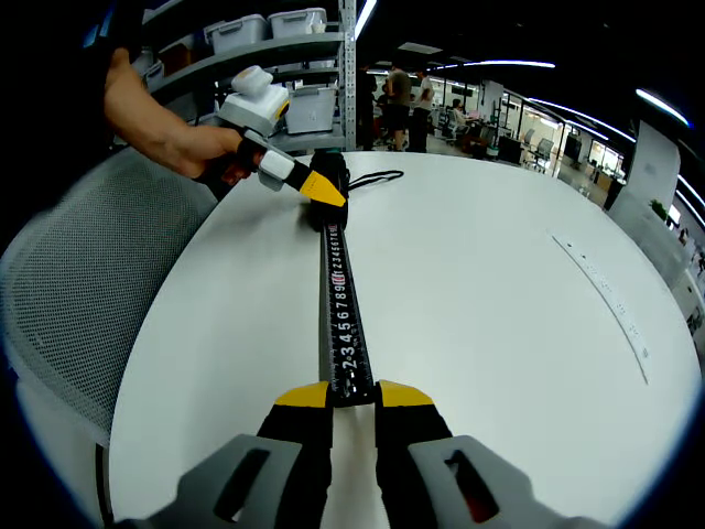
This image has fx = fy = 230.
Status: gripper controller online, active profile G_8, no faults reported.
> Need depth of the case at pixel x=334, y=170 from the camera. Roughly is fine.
24 cm.
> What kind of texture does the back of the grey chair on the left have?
A fine mesh
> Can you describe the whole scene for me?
A gripper with yellow-tipped fingers holds the end of a black tape measure stretched over a white table, while a hand on the far side holds another yellow-tipped tool near the tape's case. A grey mesh chair stands to the left and shelves with plastic bins are behind it. In the background, people stand and sit in an open office with bright strip lights.
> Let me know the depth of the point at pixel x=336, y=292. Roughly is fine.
17 cm.
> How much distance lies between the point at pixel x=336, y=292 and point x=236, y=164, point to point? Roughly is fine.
20 cm.
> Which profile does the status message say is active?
G_8
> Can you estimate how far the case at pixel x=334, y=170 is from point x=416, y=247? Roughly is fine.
13 cm.
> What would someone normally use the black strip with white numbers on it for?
Measuring lengths
